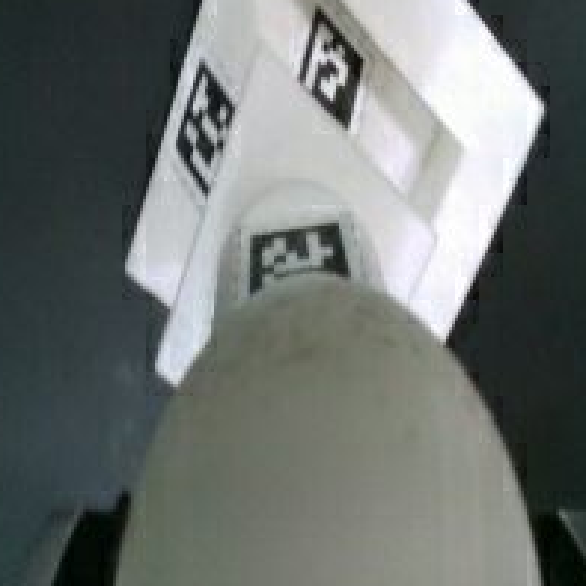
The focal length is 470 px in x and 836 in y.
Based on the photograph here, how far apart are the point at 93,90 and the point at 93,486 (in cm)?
9.7

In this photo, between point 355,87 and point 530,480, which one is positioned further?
point 530,480

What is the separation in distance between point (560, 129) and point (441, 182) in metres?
0.063

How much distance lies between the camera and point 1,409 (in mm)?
194

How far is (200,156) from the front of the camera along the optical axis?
16.1 cm

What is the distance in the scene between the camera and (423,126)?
6.75 inches

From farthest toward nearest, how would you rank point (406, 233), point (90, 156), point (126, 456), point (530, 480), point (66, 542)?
point (530, 480) → point (126, 456) → point (90, 156) → point (406, 233) → point (66, 542)

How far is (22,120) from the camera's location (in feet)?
0.558

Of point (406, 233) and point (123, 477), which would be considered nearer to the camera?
point (406, 233)

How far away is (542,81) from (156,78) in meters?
0.147

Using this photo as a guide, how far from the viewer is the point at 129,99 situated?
172 millimetres

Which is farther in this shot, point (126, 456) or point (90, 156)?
point (126, 456)

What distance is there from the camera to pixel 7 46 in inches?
6.46

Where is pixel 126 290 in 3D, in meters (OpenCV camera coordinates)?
(-0.066, -0.001, 0.188)

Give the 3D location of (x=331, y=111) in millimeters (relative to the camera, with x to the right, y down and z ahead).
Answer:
(13, -35, 159)

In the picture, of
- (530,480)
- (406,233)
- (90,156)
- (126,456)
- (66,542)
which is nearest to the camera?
(66,542)

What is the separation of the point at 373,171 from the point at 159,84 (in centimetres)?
8.8

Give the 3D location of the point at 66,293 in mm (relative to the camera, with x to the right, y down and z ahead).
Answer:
(-89, 0, 186)

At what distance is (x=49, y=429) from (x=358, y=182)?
0.149m

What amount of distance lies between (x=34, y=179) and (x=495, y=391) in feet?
0.647

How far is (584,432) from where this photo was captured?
0.222m

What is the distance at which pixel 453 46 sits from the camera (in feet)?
0.490

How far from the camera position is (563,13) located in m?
0.179
